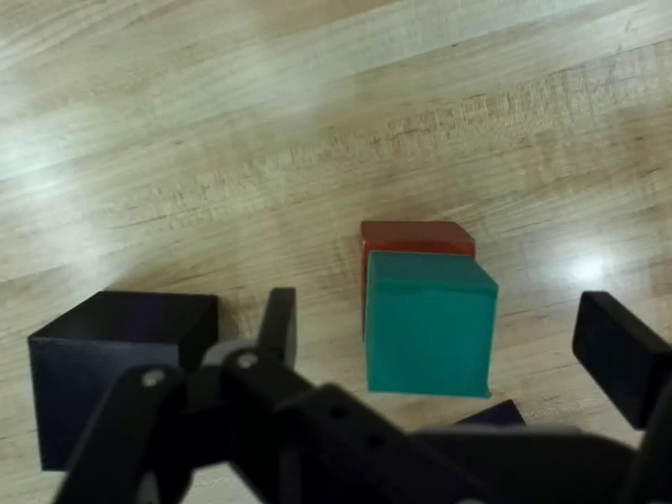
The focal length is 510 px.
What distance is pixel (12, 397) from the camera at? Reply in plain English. Roughly 30.9cm.
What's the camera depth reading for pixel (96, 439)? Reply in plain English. Pixel (96, 439) sits about 8.9cm away.
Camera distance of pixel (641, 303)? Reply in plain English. It's about 27.5cm away.
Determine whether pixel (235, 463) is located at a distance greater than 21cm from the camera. no
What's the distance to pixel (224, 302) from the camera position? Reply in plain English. That's 28.8cm.
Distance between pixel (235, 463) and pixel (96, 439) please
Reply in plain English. Around 3.6cm.
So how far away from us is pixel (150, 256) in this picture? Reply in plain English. About 28.4cm.
